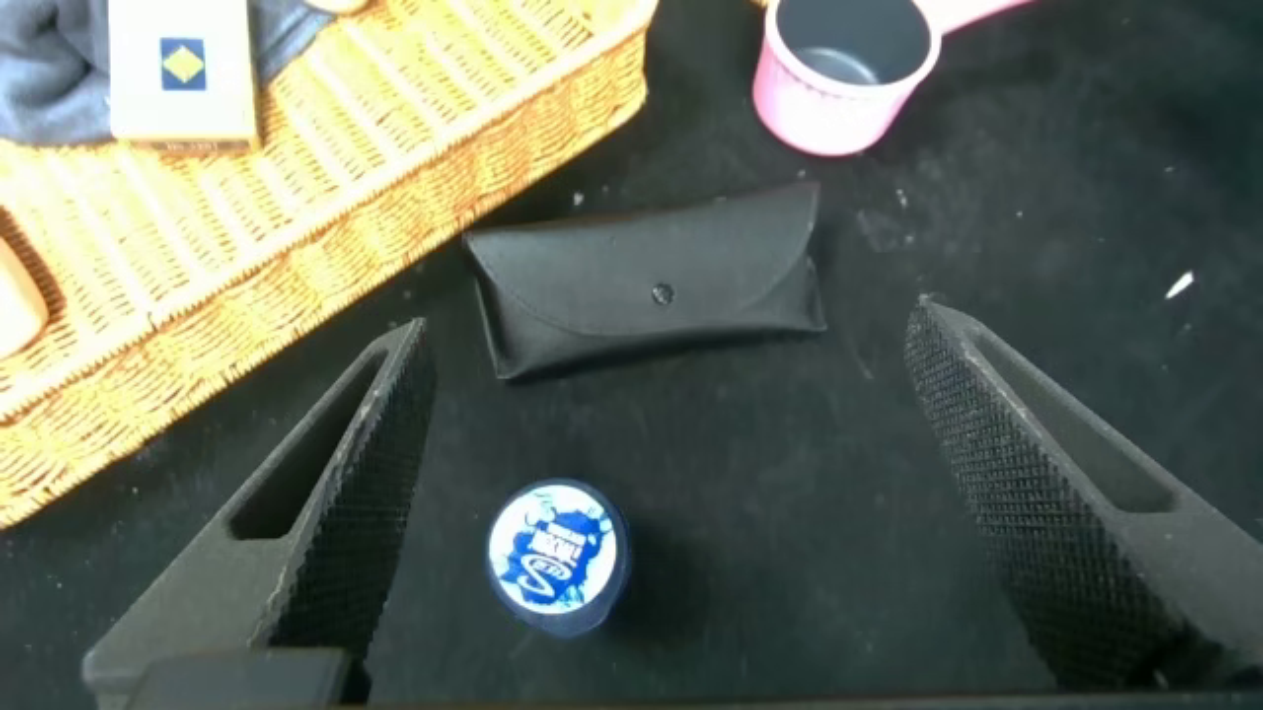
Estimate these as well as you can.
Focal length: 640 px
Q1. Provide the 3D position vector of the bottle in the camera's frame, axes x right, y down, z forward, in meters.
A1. (-0.020, 0.066, 0.205)

